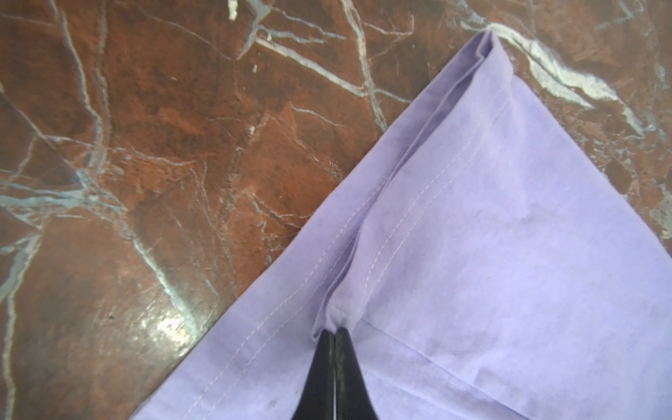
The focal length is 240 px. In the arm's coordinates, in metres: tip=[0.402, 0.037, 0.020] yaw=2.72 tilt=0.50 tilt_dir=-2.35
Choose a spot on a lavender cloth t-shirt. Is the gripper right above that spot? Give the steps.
Lavender cloth t-shirt: at (491, 272)
Where the gripper would land: (329, 336)
Error right in the image ≈ 0.074 m
Error up in the image ≈ 0.023 m
Image right, in the arm's axes = (cos(yaw), sin(yaw)) = (cos(2.72), sin(2.72)) = (-0.912, 0.409)
Image up, in the arm's axes = (-sin(yaw), cos(yaw)) = (-0.409, -0.912)
Move = error right * image right + error up * image up = 0.074 * (-0.912, 0.409) + 0.023 * (-0.409, -0.912) = (-0.077, 0.009) m
New position = tip + move = (0.402, 0.037) + (-0.077, 0.009) = (0.325, 0.046) m
Length of the move = sqrt((-0.077)^2 + 0.009^2) = 0.078 m
Lined up (within 0.02 m)? 0.078 >= 0.02, so no
